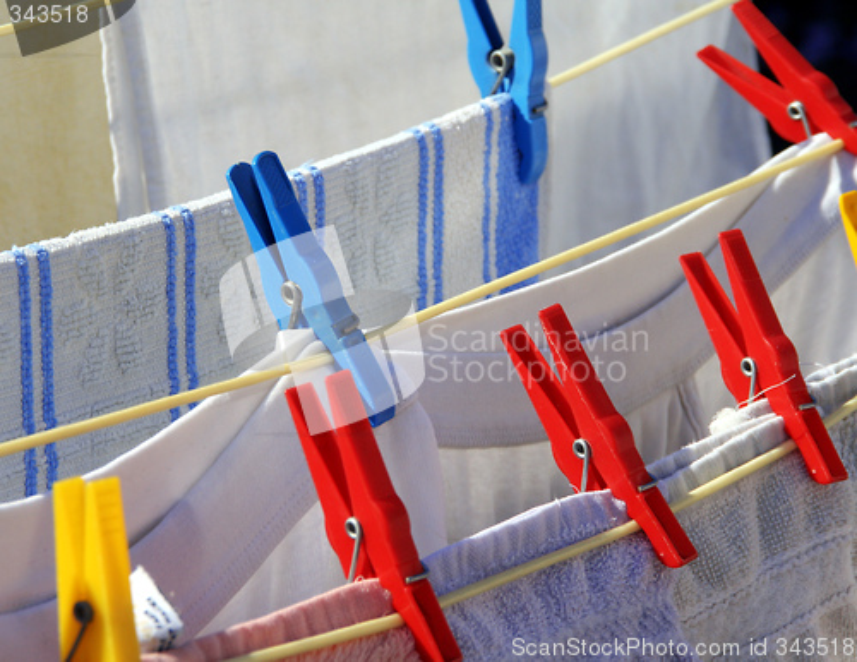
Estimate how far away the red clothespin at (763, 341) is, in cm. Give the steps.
Edge pixels: (721, 232), (827, 484)
Real size ≈ 7.3 cm
Size in pixels = √((827 - 721)² + (484 - 232)²) = 273 px
Focal length ≈ 2930 px
Distance from the camera = focal length × real size / size in pixels = 2930 × 7.3 / 273 = 78.3 cm
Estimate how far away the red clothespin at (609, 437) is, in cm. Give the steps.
Edge pixels: (540, 311), (677, 567)
Real size ≈ 7.5 cm
Size in pixels = √((677 - 540)² + (567 - 311)²) = 290 px
Distance from the camera = focal length × real size / size in pixels = 2930 × 7.5 / 290 = 75.8 cm
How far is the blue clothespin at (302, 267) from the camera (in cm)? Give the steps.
Edge pixels: (243, 162), (378, 426)
Real size ≈ 7.7 cm
Size in pixels = √((378 - 243)² + (426 - 162)²) = 297 px
Distance from the camera = focal length × real size / size in pixels = 2930 × 7.7 / 297 = 76.0 cm
